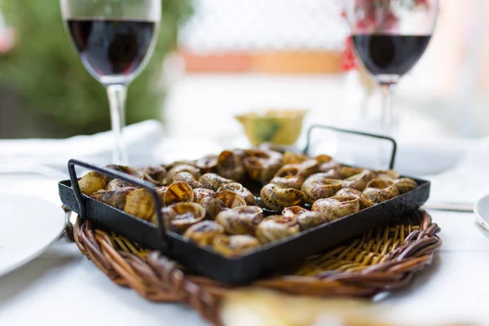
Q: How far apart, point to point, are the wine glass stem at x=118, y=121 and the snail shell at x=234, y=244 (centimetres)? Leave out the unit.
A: 30.7
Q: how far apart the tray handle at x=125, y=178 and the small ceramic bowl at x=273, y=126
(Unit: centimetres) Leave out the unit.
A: 38.8
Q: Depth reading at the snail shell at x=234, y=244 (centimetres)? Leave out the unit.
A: 48.9
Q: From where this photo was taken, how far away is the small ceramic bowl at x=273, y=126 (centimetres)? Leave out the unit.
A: 88.5
